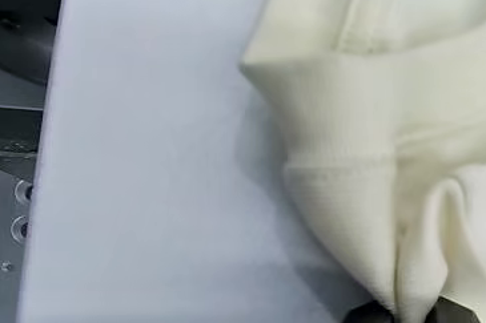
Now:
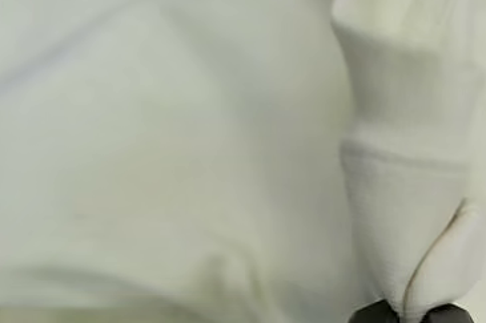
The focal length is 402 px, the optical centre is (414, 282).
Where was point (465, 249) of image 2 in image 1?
moved
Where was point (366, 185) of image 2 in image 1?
moved
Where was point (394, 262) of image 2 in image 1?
moved
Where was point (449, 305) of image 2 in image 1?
on the gripper
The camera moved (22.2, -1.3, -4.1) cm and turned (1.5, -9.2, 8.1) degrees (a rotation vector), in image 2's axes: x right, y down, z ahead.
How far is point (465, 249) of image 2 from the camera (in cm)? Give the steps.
Same point in image 1: it moved, so can't triangulate
Depth ≈ 9.2 cm
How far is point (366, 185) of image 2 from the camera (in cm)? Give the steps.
Same point in image 1: it moved, so can't triangulate
Depth ≈ 8.1 cm
